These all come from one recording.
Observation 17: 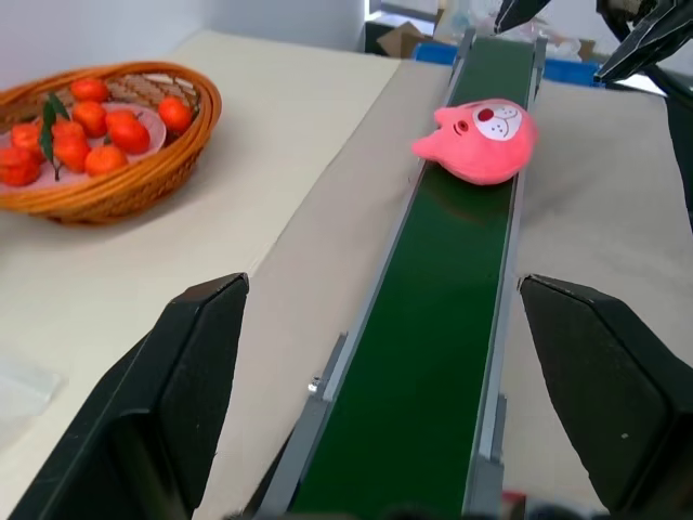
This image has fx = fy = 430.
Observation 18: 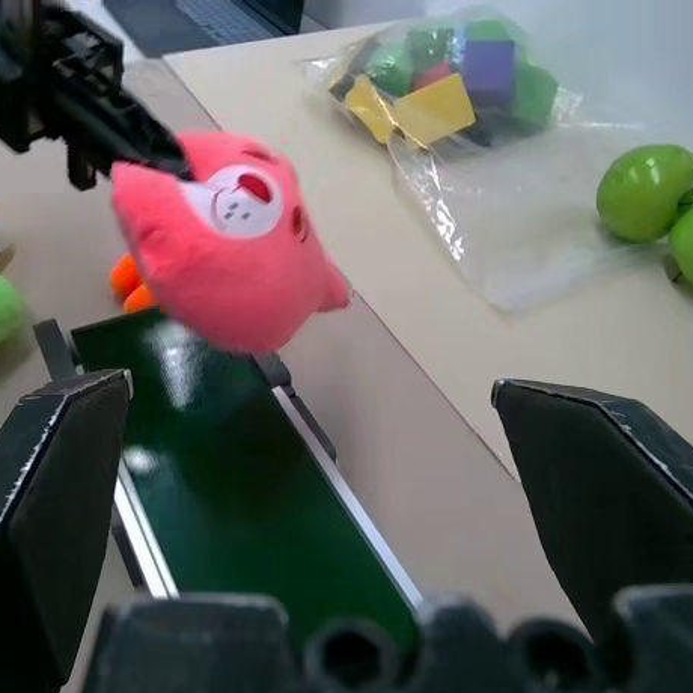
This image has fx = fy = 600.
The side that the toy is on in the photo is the left.
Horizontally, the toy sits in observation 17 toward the right.
